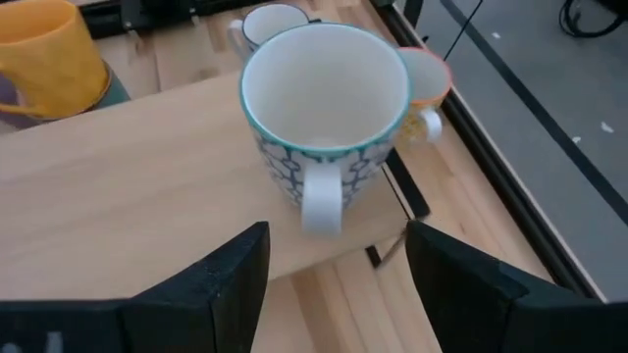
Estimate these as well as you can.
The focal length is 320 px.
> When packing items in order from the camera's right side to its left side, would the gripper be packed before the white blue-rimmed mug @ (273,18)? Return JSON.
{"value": "yes"}
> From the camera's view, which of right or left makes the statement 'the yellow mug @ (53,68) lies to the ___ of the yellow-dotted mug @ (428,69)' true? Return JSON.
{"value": "left"}
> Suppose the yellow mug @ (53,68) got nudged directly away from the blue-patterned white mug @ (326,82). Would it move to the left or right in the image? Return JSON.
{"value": "left"}
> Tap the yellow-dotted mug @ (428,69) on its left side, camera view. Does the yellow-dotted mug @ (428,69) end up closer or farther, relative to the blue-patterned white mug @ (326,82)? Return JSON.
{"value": "farther"}
